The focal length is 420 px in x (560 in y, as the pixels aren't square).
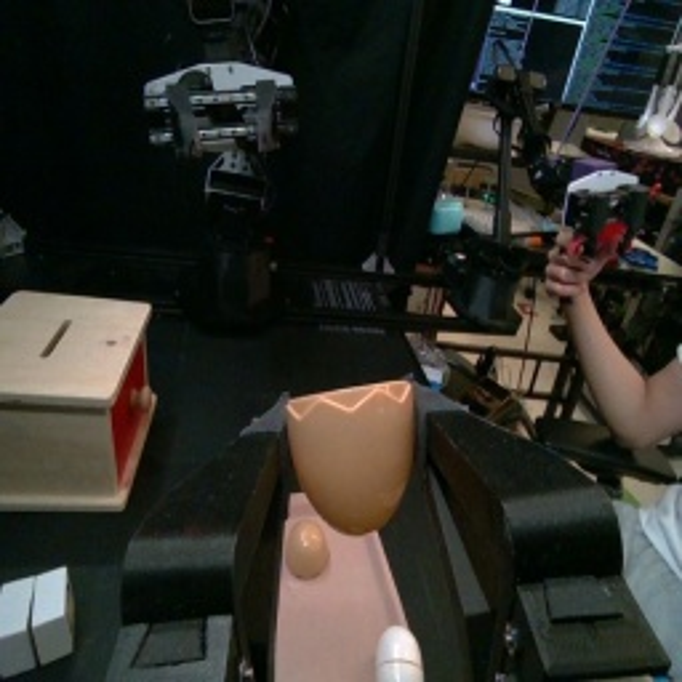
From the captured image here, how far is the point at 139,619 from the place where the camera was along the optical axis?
6.9 centimetres

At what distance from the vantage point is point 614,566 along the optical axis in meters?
0.073

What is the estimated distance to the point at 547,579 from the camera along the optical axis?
7.2 centimetres

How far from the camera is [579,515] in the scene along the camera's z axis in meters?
0.074

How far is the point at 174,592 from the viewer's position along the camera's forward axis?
0.069 m

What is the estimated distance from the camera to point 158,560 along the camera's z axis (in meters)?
0.071

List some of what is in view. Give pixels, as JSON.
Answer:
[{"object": "eggshell", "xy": [352, 459]}, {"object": "white egg", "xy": [395, 654]}, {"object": "pink board", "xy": [334, 627]}, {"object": "small tan egg", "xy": [310, 552]}]
